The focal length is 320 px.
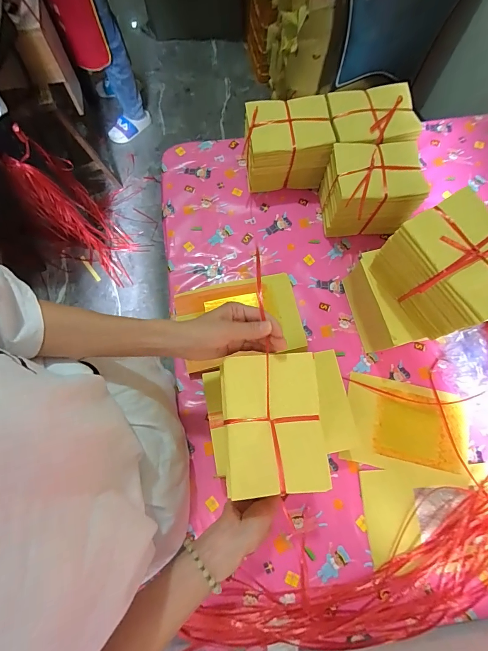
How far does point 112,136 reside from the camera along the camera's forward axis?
1589 mm

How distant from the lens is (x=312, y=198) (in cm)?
70.3

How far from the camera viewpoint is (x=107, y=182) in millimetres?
1504

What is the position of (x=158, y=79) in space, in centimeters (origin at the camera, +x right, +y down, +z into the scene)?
(-47.0, -135.8, 174.5)

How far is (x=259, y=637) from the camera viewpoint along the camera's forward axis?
47.8 cm

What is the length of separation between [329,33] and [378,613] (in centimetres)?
155.4

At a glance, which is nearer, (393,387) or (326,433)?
(326,433)

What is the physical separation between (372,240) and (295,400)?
443 mm

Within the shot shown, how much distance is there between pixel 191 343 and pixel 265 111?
492 millimetres

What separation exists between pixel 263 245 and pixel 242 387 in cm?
37.6

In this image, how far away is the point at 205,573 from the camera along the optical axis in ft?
1.17

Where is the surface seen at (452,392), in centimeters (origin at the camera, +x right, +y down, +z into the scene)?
(39.0, 12.6, 59.2)

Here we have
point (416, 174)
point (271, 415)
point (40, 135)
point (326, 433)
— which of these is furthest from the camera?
point (40, 135)

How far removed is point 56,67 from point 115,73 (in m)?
0.30

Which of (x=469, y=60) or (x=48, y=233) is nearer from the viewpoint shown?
(x=469, y=60)

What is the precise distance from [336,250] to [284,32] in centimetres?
111.7

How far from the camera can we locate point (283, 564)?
0.52 metres

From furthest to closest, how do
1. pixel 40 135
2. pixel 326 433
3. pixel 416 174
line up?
pixel 40 135 > pixel 416 174 > pixel 326 433

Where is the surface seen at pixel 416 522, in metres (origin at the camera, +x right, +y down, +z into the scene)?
(0.292, 0.335, 0.538)

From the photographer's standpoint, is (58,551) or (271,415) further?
(271,415)

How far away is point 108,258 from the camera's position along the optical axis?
1.42 meters

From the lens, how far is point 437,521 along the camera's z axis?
0.54 metres

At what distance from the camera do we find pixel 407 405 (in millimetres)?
585
